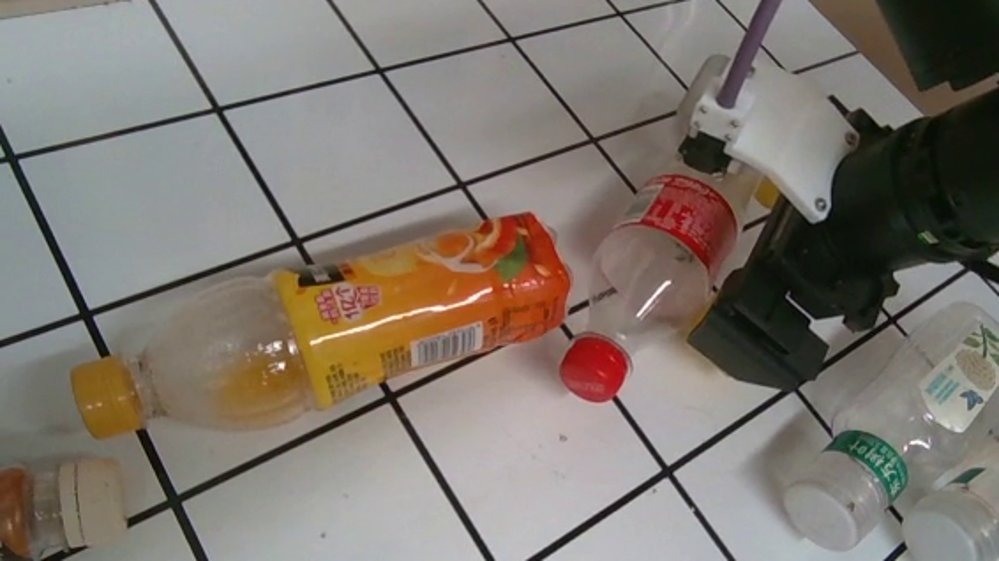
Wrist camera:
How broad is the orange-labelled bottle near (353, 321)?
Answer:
About 2.2 inches.
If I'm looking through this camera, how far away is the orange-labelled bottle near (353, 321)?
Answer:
About 11.0 inches.
